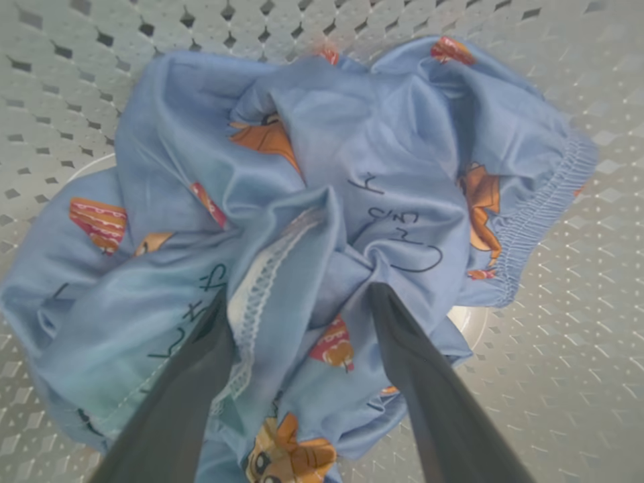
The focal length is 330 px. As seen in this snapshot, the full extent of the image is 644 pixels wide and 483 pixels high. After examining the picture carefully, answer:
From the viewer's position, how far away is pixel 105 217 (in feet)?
0.363

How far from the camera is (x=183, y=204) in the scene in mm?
108

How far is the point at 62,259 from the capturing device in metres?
0.103

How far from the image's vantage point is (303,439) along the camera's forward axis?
11.5 cm

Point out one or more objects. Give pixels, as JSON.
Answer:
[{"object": "clothes", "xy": [306, 133]}]

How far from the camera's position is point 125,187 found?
10.9cm

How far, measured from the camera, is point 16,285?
0.098 m

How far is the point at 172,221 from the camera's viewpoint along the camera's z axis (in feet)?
0.354

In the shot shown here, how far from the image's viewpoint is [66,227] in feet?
0.349
